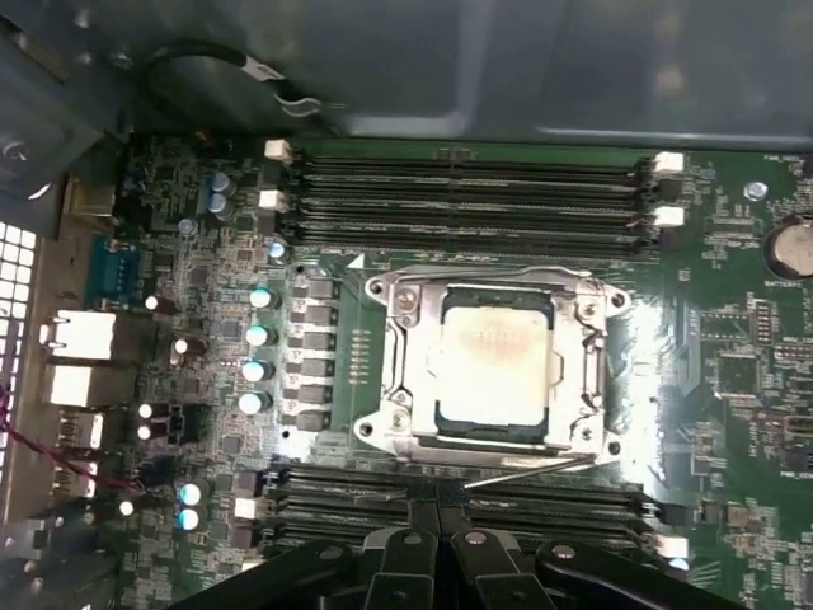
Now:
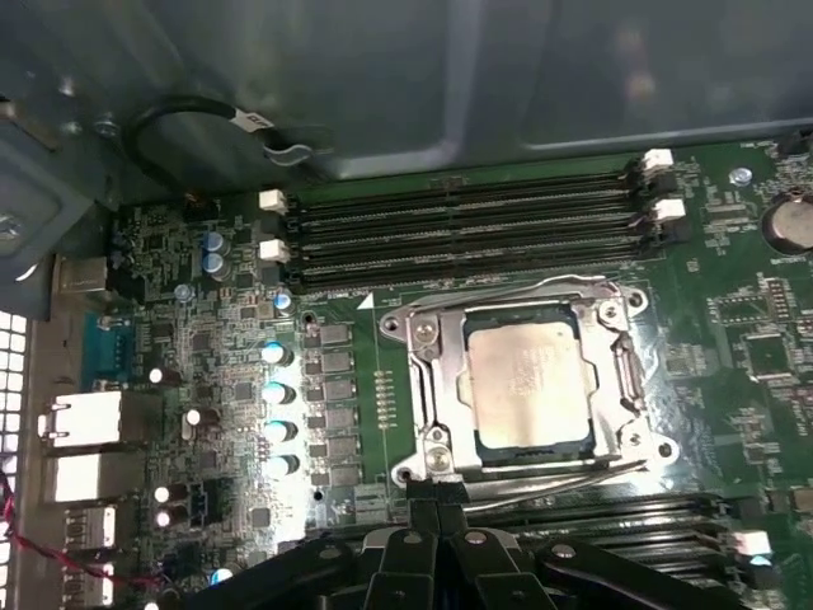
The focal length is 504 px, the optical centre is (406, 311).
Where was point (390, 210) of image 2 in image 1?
[393, 174]
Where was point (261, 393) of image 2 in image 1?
[246, 333]
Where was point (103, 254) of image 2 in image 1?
[113, 181]
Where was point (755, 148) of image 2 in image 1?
[779, 162]
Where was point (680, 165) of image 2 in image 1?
[695, 170]
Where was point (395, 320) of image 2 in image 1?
[381, 284]
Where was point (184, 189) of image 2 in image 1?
[196, 128]
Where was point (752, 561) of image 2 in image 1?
[671, 562]
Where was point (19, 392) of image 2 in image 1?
[25, 302]
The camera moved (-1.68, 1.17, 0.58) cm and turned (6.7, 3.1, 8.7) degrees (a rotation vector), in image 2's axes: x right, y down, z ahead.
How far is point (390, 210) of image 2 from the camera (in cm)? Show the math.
Same point in image 1: (393, 174)
Lens distortion: small
Corrected for the turn = (393, 174) rotated by (-6.7, -3.1, -8.7) degrees = (351, 240)
Parallax in x = 351 - 390 = -39 px
Pixels from centre = 351 - 406 = -55 px
Depth = (focal length * move right - pixels from centre * move ahead) / parallax = (504 * (-1.68) - (-55) * 0.58) / (-39) = (-846.72 - (-31.9)) / (-39) = -814.82 / (-39) = 20.9 cm
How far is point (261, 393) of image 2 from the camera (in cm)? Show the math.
Same point in image 1: (246, 333)
Lens distortion: small
Corrected for the turn = (246, 333) rotated by (-6.7, -3.1, -8.7) degrees = (223, 420)
Parallax in x = 223 - 261 = -38 px
Pixels from centre = 223 - 406 = -183 px
Depth = (focal length * move right - pixels from centre * move ahead) / parallax = (504 * (-1.68) - (-183) * 0.58) / (-38) = (-846.72 - (-106.14)) / (-38) = -740.58 / (-38) = 19.5 cm
